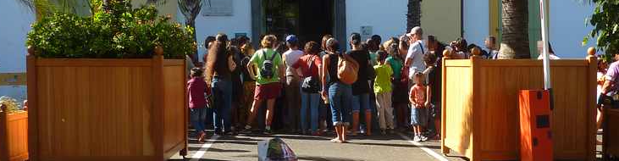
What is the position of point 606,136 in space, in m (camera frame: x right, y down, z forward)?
(3.25, 0.61, 8.84)

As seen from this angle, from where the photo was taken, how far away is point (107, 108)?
7820 millimetres

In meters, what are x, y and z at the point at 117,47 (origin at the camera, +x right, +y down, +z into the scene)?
(-1.81, -0.31, 7.75)

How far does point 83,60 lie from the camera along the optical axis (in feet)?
25.4

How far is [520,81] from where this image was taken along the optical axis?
26.1ft

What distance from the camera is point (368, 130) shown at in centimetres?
1196

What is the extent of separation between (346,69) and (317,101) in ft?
3.40

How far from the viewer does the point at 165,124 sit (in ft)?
26.6

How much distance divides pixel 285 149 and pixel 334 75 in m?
2.87

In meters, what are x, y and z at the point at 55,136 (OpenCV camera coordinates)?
(-2.42, 0.53, 7.87)

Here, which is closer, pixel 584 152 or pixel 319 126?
pixel 584 152

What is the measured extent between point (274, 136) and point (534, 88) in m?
5.08

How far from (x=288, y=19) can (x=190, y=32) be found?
10348 millimetres

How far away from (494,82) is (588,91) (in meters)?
1.00

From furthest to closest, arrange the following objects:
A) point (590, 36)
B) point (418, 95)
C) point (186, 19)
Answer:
point (186, 19)
point (418, 95)
point (590, 36)

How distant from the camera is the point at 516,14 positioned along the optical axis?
8.90 metres

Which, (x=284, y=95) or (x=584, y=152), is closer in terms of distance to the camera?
(x=584, y=152)

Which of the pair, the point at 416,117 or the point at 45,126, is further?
the point at 416,117

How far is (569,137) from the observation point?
8.19 meters

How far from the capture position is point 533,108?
7491 millimetres

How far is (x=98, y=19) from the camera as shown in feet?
26.4

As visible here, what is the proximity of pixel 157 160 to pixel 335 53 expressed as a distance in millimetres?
3962

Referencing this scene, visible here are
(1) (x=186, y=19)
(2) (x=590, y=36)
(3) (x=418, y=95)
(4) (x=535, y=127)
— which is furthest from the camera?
(1) (x=186, y=19)
